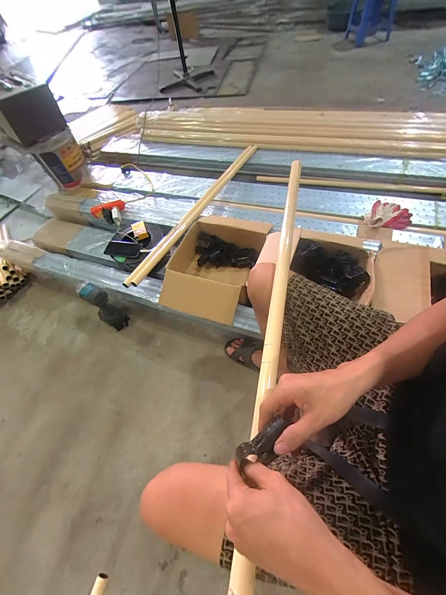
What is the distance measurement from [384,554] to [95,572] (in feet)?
2.531

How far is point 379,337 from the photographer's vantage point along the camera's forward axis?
1.478ft

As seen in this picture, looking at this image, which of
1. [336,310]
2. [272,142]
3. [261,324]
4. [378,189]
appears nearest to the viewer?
[336,310]

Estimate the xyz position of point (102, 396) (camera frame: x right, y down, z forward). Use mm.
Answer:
(-424, 348, 916)

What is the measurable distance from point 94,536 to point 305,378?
2.711ft

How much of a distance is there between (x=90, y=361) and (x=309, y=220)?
1105mm

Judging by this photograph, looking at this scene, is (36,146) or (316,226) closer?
(316,226)

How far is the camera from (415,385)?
1.183ft

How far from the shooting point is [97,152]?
71.29 inches

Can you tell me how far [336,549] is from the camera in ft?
0.730

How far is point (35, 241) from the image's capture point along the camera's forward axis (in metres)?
1.297

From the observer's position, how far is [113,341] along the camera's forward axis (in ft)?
3.472

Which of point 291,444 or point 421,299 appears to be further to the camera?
point 421,299

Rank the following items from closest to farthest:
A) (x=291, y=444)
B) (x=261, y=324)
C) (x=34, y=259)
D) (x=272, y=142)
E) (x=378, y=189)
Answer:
(x=291, y=444) → (x=261, y=324) → (x=34, y=259) → (x=378, y=189) → (x=272, y=142)

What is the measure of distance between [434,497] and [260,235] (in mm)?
903

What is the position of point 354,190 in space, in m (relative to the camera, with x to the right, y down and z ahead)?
(0.655, -0.532, 1.303)

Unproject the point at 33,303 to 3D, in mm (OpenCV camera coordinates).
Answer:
(-884, 28, 1216)

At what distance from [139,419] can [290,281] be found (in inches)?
26.71

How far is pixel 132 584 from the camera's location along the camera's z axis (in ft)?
2.213

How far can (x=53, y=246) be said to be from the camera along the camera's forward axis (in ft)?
4.342

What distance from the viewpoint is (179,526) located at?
0.343m

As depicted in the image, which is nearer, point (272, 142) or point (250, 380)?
point (250, 380)

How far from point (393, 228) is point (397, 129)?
2.538 feet
